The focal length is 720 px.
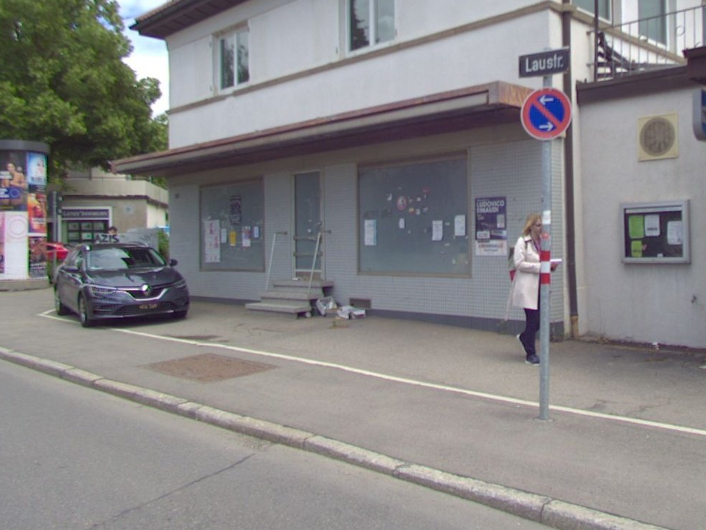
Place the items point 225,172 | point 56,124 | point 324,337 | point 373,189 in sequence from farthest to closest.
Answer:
point 56,124
point 225,172
point 373,189
point 324,337

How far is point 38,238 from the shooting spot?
2219cm

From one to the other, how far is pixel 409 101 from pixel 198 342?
489 centimetres

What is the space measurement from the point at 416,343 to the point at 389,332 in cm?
91

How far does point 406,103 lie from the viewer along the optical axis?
11.8 meters

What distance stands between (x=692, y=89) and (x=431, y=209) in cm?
423

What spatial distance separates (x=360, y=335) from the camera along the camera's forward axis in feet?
35.5

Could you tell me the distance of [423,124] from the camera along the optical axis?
10247mm

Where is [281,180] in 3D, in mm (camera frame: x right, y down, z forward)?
(-1374, -1619, 14454)

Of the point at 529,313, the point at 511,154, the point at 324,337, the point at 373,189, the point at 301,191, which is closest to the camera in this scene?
the point at 529,313

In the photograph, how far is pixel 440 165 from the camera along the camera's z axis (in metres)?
11.1

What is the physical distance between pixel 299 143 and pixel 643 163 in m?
5.64

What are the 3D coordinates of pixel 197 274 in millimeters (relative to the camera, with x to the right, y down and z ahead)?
(-3472, 192, 17055)

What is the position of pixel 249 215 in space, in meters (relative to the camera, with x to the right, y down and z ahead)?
(-2.09, -1.01, 15.39)

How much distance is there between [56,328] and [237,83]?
791 centimetres

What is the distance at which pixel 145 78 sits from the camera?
26.2m

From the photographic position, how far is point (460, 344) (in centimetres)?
976

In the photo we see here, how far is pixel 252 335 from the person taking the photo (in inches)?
456

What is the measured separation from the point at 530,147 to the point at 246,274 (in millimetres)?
7607

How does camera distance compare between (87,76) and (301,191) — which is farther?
(87,76)

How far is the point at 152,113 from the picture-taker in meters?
26.5

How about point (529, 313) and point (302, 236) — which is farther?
point (302, 236)

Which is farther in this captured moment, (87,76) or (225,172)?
(87,76)
